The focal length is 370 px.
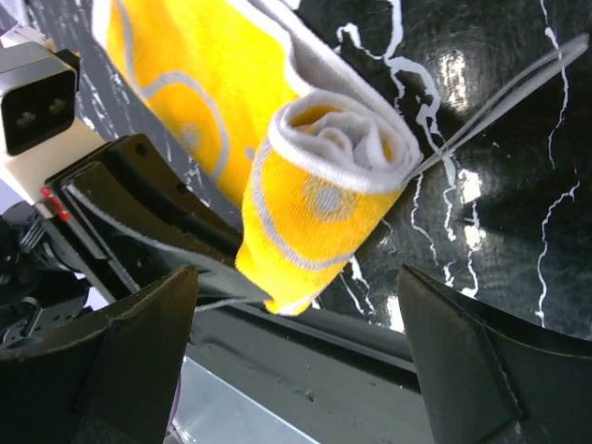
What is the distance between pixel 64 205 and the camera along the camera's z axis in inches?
7.28

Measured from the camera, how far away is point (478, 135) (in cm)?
13.6

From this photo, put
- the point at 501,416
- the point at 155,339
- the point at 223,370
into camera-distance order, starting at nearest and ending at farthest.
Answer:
1. the point at 501,416
2. the point at 155,339
3. the point at 223,370

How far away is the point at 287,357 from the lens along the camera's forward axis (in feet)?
1.042

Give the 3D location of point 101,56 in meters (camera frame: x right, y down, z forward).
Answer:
(-0.174, -0.148, 0.328)

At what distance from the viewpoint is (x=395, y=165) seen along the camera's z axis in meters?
0.137

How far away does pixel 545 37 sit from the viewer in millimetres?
111

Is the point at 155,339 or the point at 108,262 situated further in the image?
the point at 108,262

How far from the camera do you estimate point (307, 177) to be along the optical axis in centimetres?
13.8

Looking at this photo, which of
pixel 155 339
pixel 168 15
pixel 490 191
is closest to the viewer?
pixel 155 339

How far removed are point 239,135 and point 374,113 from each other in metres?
0.103

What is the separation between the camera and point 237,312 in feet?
1.189

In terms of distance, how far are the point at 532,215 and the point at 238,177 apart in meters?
0.170

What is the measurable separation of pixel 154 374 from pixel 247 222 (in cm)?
7.8

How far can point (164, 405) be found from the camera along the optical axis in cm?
11.2

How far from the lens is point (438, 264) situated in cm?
17.2

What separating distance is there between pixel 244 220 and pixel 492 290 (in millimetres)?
114

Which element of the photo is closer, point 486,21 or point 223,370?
point 486,21

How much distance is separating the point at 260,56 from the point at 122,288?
0.152 meters

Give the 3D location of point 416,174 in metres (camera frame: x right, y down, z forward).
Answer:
(0.053, -0.021, 0.160)

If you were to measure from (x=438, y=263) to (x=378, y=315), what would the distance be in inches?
2.34

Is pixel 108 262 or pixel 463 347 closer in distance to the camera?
pixel 463 347

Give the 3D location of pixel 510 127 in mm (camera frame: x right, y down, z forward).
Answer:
(75, -33, 128)
